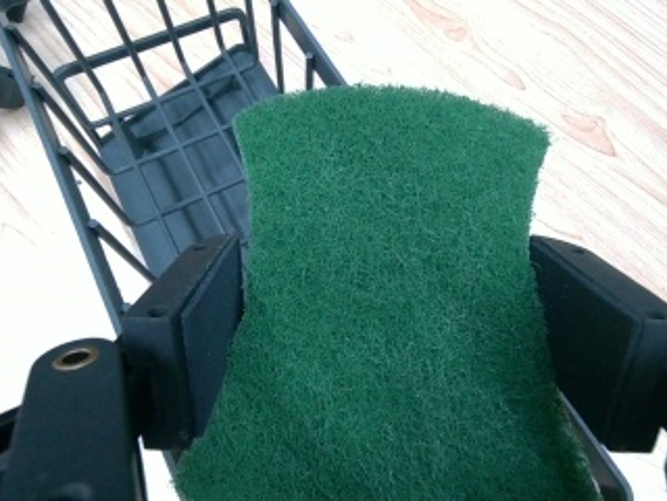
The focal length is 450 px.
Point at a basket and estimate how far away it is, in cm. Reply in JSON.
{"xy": [142, 74], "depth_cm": 20.5}
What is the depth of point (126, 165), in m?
0.227
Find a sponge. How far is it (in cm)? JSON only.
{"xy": [390, 401], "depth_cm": 7.6}
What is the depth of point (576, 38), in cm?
30.2
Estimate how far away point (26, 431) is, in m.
0.050
